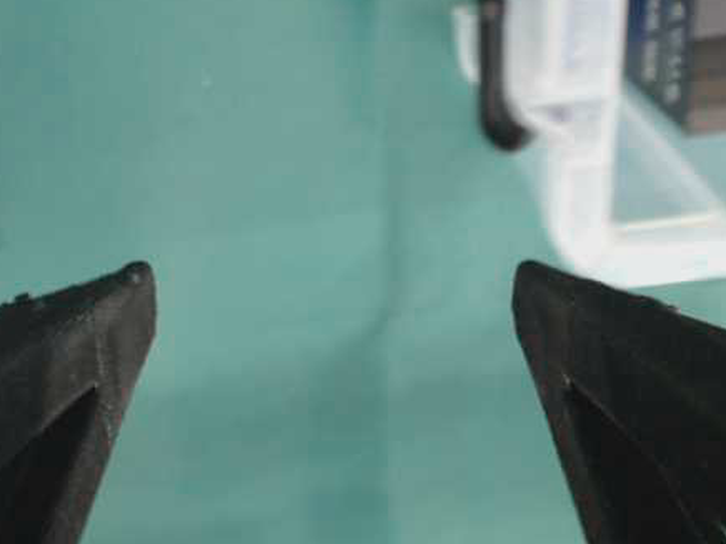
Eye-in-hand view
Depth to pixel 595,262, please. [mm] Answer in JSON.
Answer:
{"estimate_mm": 306}
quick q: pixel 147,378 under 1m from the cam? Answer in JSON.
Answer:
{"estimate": true}
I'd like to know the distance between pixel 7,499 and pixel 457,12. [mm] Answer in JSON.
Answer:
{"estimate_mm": 326}
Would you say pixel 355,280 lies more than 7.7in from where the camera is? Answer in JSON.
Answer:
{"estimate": true}
